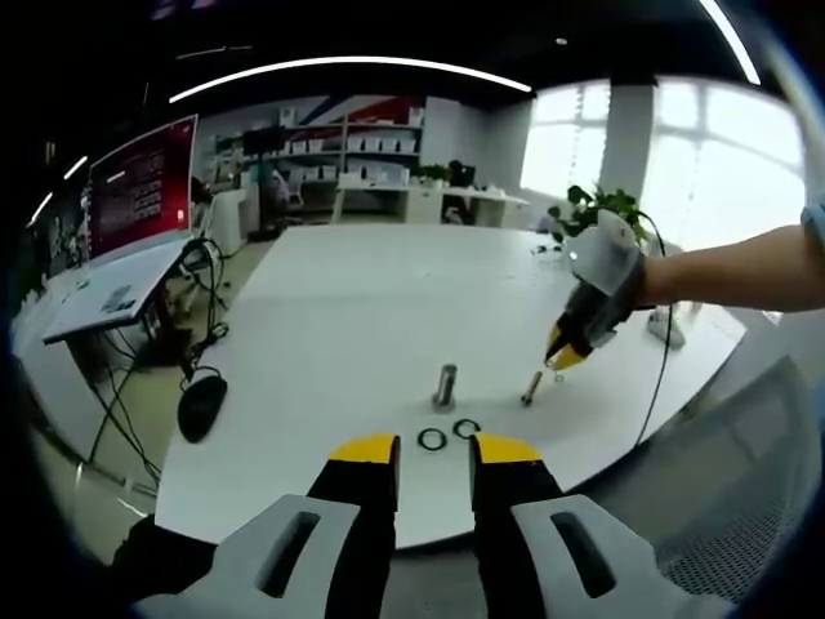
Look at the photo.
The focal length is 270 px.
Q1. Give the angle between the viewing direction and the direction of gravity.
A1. About 59 degrees

